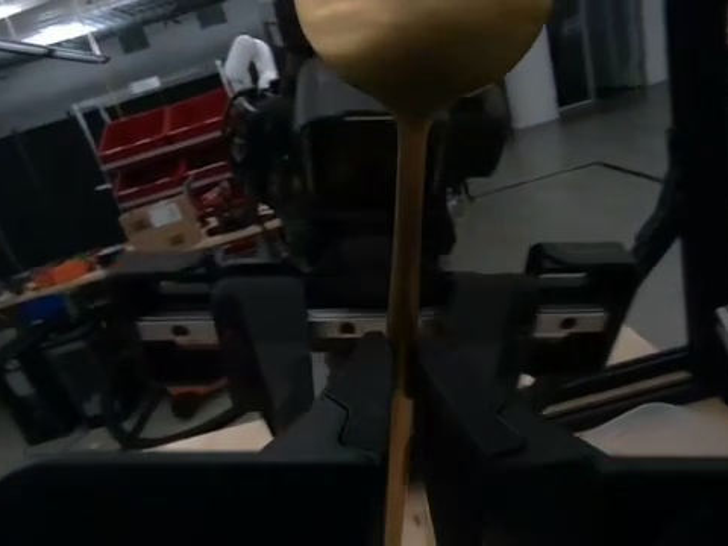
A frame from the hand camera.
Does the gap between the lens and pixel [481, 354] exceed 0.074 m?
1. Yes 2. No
1

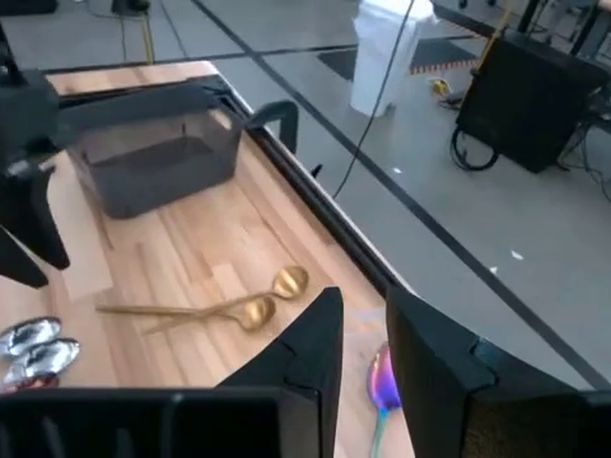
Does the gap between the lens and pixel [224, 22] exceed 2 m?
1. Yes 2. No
1

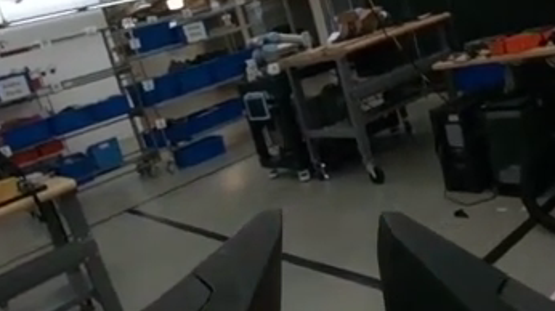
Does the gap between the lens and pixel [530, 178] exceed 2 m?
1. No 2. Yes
2

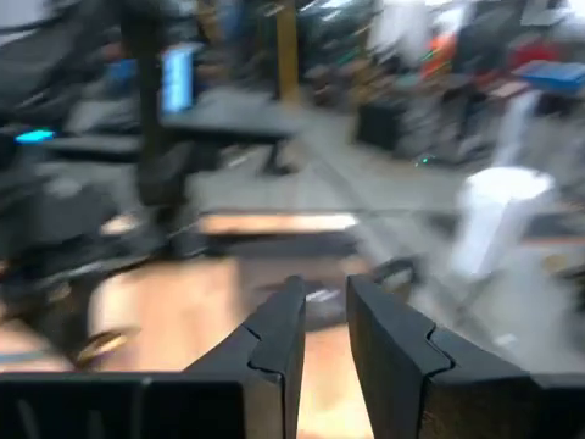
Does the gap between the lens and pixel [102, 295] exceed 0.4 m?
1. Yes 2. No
1

